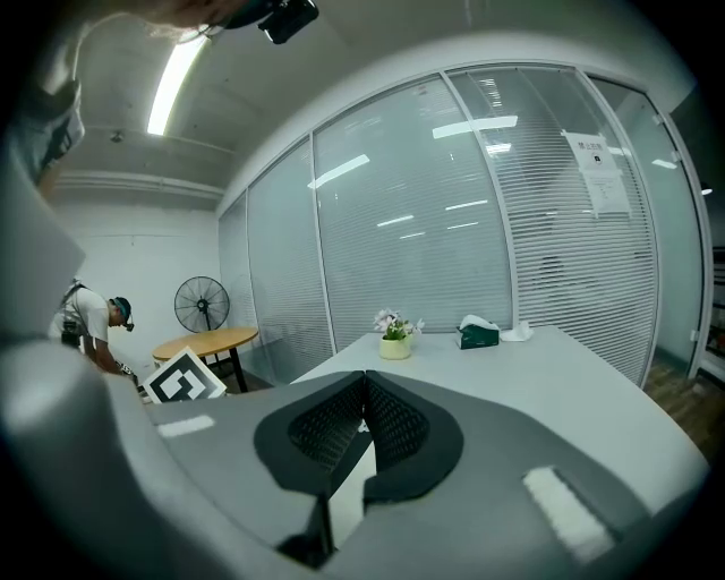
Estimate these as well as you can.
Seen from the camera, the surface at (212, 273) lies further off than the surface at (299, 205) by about 0.90 meters.
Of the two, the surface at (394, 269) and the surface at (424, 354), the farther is the surface at (394, 269).
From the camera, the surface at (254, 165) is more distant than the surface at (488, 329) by 0.99 meters.
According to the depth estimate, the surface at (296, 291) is 1.30 meters from the camera.
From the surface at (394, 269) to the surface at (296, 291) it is 0.81 meters.
